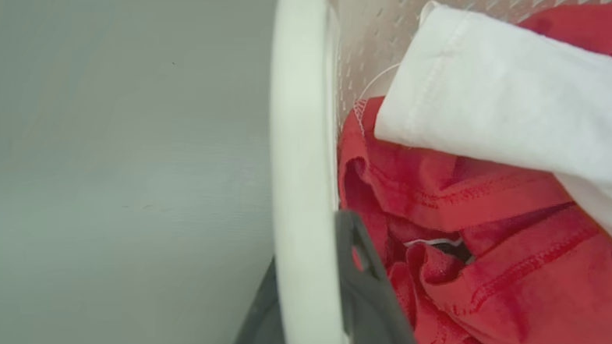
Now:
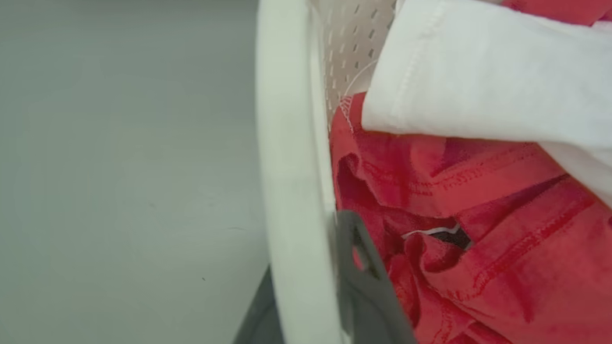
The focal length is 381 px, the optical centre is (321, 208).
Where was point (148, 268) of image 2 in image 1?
[149, 39]
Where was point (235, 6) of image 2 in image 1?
out of view
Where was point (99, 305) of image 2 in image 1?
[113, 62]
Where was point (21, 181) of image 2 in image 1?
out of view
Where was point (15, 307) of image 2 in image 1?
[50, 62]
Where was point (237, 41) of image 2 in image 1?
out of view
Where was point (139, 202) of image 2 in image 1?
out of view
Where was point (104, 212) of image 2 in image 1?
[118, 1]
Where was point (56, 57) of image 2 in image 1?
out of view
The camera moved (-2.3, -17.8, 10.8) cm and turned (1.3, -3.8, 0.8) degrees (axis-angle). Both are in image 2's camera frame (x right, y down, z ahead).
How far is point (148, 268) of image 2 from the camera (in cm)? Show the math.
Same point in image 1: (149, 39)
Lens distortion: small
Corrected for the turn = (149, 39) rotated by (-1.3, 3.8, -0.8) degrees = (178, 56)
Disparity in y = 56 - 268 = -212 px
Pixels from centre = 56 - 208 = -152 px
Depth = (focal length × move down - pixels from centre × move ahead) / disparity = (381 × (-17.8) - (-152) × 10.8) / (-212) = (-6781.8 - (-1641.6)) / (-212) = -5140.2 / (-212) = 24.2 cm
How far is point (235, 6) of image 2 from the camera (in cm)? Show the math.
Same point in image 1: out of view, so can't triangulate
Depth ≈ 25.5 cm
